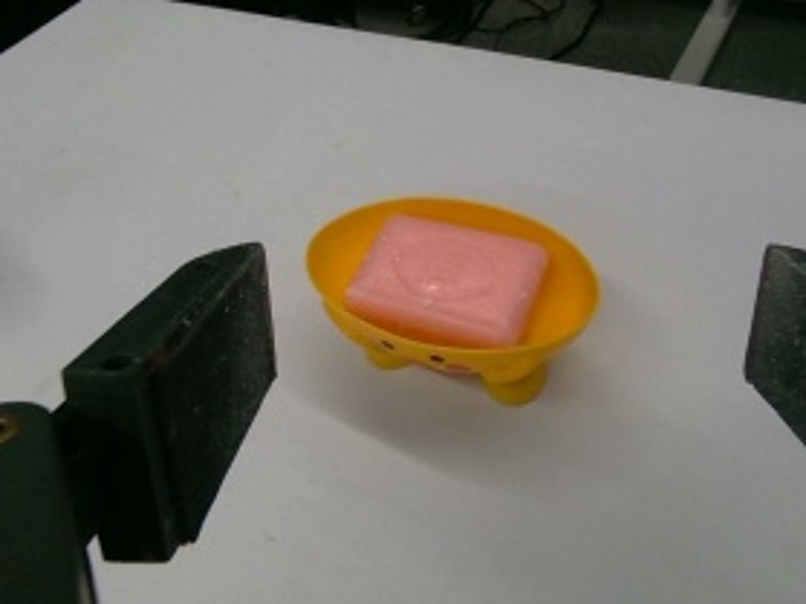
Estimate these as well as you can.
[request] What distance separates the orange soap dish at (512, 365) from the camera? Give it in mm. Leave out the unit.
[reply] 238
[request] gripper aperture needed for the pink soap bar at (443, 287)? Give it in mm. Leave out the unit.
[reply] 70
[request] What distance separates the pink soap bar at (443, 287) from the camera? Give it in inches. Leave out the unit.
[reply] 10
